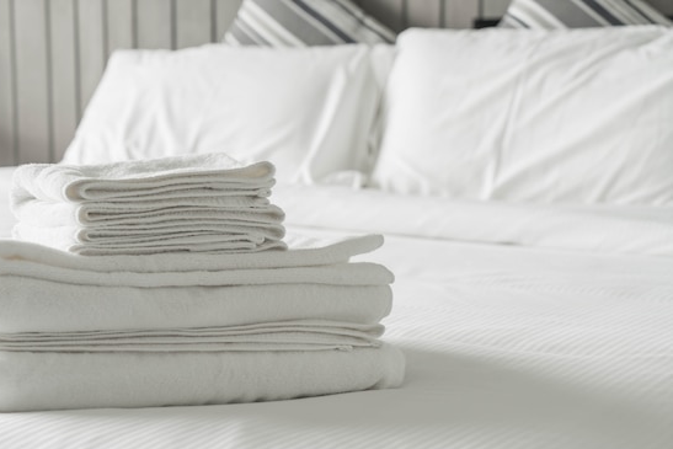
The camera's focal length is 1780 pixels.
- depth offset the white pillow at column 236, row 108 relative to the large folded towel at column 153, row 374: 1.78 m
- deeper object, the spot at column 458, row 16 vs the stack of folded white towel at column 153, row 308: the spot at column 458, row 16
- Euclidean the large folded towel at column 153, row 374–the white pillow at column 236, row 108: 1.82 m
- the spot at column 576, row 113 vs the spot at column 83, row 396 nearer: the spot at column 83, row 396
- measured depth of the spot at column 604, row 111: 2.82 m
- estimated 3D distance, the spot at column 458, row 16 to the stack of folded white towel at column 153, row 308: 2.14 m
